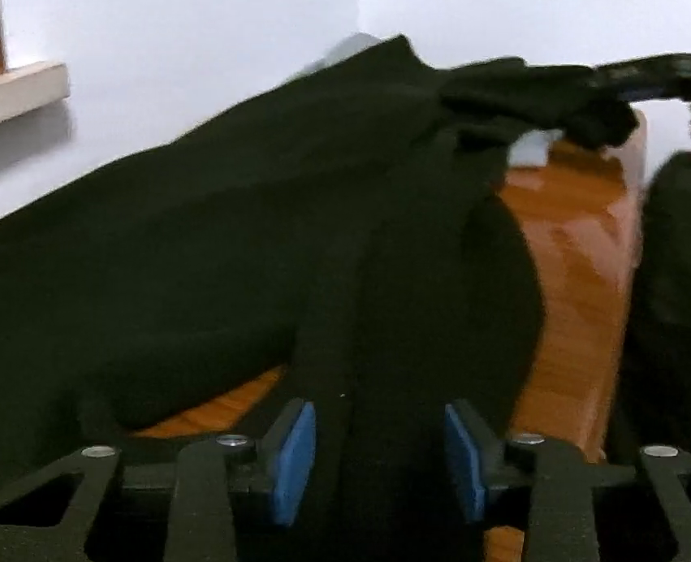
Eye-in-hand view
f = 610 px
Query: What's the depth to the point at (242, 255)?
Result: 0.340 m from the camera.
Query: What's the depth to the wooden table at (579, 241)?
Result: 0.379 m from the camera.
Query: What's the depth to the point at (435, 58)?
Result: 0.817 m from the camera.
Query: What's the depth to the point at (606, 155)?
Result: 0.523 m from the camera.
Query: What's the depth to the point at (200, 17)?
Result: 0.540 m from the camera.
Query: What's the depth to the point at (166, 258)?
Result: 0.342 m from the camera.
